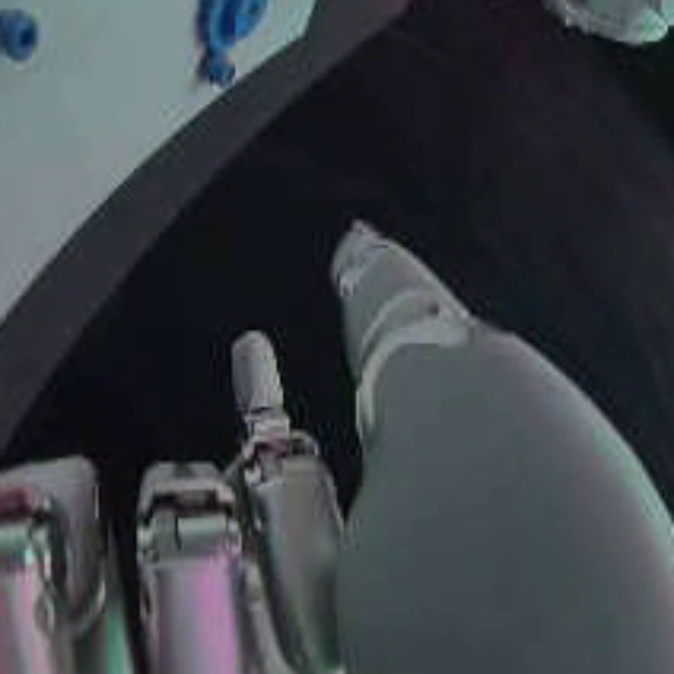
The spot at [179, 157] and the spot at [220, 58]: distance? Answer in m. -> roughly 0.088 metres
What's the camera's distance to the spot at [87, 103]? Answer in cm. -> roughly 19.8 centimetres
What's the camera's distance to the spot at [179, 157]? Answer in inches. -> roughly 13.5 inches
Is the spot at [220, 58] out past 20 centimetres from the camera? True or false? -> true
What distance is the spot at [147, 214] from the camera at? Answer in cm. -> roughly 34.3 centimetres
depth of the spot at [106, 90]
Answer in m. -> roughly 0.207 metres
